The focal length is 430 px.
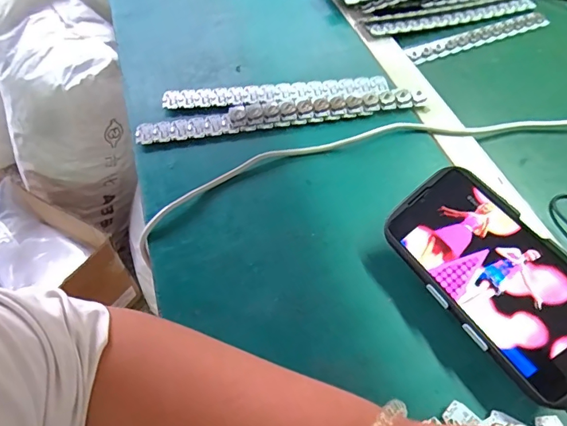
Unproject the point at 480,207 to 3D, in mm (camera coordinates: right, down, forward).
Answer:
(151, -4, 331)

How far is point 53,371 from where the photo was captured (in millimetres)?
235

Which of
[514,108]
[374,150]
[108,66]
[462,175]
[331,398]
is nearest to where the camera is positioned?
[331,398]

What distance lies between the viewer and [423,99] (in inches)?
18.99

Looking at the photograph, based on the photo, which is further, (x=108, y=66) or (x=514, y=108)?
(x=108, y=66)

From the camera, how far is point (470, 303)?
315 millimetres

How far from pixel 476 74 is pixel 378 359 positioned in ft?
1.284

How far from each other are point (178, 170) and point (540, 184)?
362 millimetres

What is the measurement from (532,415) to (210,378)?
0.724 ft

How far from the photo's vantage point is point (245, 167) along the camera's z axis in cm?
43.6

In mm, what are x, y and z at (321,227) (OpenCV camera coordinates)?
(34, 13, 390)

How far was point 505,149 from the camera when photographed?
45.4 cm

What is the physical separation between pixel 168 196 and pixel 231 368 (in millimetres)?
209

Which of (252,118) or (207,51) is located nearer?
(252,118)

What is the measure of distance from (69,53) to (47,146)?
0.212 meters

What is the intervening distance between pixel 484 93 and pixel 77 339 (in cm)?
50.1

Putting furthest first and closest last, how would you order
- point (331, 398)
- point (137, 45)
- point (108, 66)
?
point (108, 66)
point (137, 45)
point (331, 398)

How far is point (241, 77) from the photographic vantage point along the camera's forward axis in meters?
0.534

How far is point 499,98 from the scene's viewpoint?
52.1cm

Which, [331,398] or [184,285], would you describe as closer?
[331,398]

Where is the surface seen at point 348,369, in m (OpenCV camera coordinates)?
(0.048, 0.116, 0.322)

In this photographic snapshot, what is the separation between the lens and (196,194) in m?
0.416

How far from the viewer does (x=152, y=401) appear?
0.243 meters
